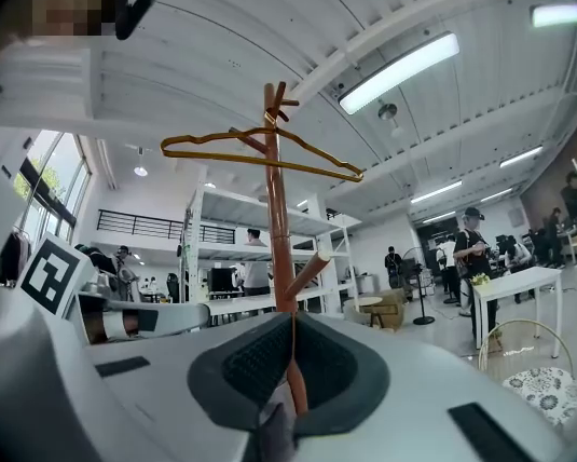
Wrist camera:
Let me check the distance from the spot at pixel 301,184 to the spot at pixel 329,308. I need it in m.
About 2.238 metres.
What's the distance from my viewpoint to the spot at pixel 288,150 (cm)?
About 231.4 centimetres.
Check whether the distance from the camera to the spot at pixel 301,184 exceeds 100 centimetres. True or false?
True.
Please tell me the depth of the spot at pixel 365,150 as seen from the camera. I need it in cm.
About 231.9 centimetres.
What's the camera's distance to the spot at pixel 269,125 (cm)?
About 33.1 centimetres.
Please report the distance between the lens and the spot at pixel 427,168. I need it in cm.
About 263.6 centimetres.
